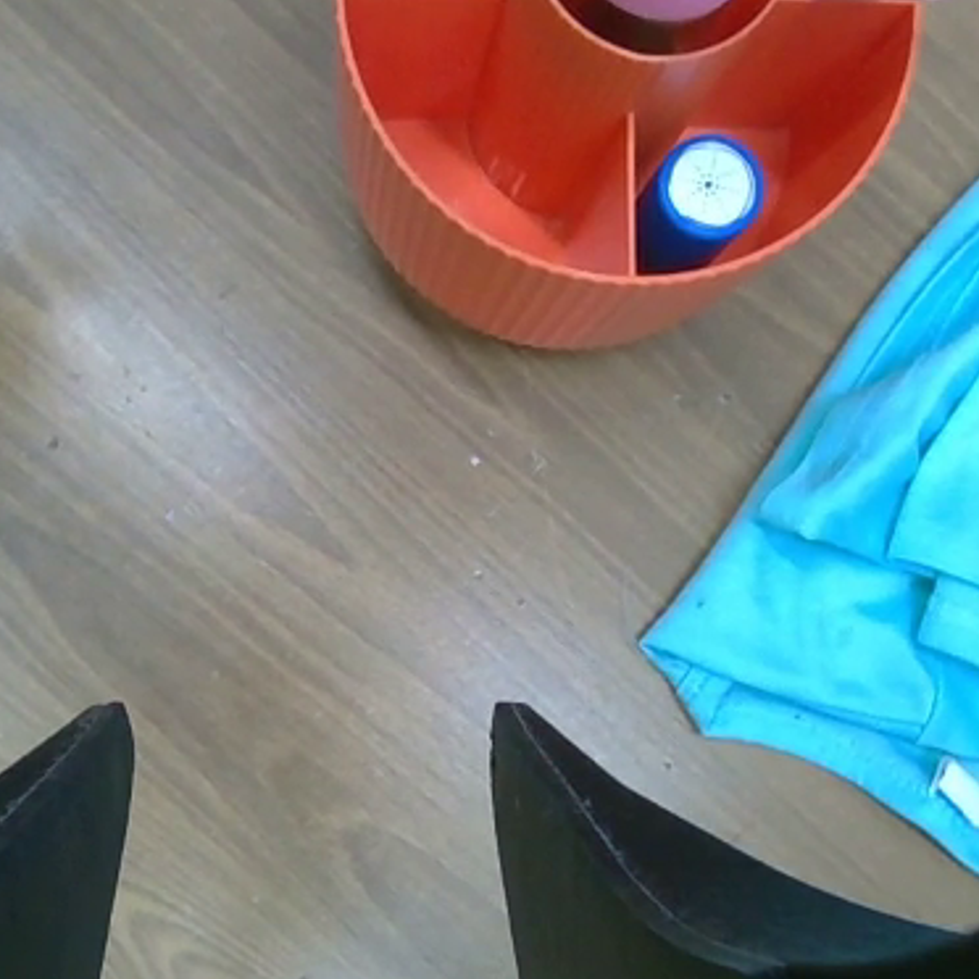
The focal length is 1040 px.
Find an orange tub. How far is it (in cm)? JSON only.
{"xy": [509, 138], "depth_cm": 29.7}
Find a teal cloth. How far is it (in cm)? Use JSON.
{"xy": [948, 575], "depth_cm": 33.3}
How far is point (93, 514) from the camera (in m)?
0.346
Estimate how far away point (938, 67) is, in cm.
35.7
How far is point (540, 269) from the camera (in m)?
0.257
